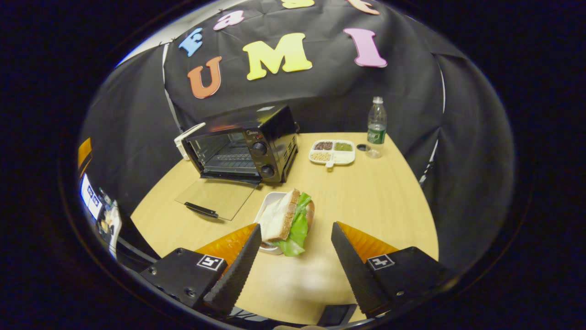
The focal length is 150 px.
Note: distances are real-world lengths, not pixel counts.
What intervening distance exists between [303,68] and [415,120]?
64.4 centimetres

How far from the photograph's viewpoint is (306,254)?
0.23m

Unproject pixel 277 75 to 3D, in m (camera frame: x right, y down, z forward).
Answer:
(-0.089, -0.523, 0.591)

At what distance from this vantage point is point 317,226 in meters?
0.28

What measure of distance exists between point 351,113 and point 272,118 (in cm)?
46.4

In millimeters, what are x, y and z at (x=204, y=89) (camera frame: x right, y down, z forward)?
(-587, -578, 685)

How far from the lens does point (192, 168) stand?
2.024ft

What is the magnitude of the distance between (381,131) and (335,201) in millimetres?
267

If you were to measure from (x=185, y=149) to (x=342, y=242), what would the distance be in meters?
0.54

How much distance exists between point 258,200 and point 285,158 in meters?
0.15

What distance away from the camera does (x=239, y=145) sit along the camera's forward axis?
578 millimetres

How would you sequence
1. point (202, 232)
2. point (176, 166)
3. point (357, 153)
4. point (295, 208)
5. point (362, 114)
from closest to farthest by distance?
point (295, 208)
point (202, 232)
point (357, 153)
point (362, 114)
point (176, 166)

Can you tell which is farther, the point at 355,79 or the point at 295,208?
the point at 355,79

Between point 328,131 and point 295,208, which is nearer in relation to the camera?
point 295,208

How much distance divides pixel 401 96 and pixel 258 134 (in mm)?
703

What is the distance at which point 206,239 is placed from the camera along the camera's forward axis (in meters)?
0.28

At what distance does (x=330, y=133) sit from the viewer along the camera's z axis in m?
0.64

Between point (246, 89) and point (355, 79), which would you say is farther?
point (246, 89)

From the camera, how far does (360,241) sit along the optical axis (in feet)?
0.32

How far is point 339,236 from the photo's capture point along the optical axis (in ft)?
0.40

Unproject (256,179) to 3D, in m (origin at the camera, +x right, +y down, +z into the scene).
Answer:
(-0.110, 0.037, 0.410)

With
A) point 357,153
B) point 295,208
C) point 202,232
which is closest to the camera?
point 295,208

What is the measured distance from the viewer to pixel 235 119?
417mm
